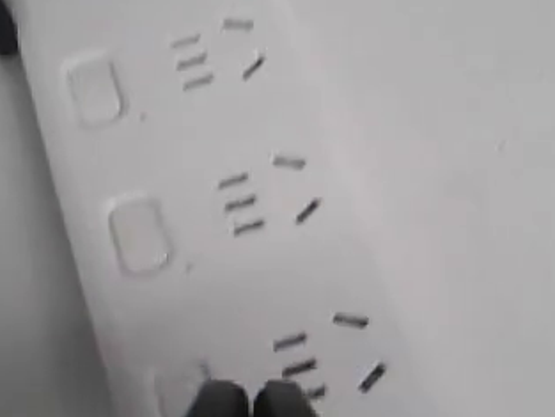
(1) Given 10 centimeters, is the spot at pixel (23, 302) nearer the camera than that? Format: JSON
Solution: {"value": false}
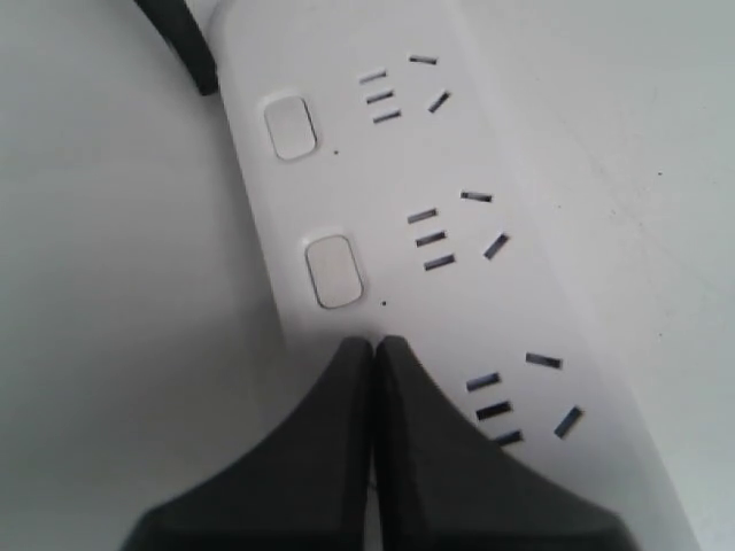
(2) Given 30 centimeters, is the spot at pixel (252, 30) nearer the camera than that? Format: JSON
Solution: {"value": true}
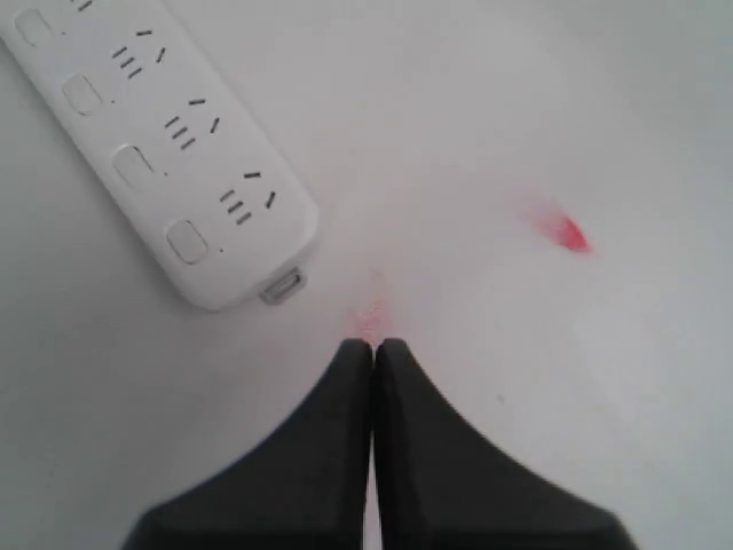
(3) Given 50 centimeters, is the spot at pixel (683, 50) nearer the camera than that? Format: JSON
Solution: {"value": true}
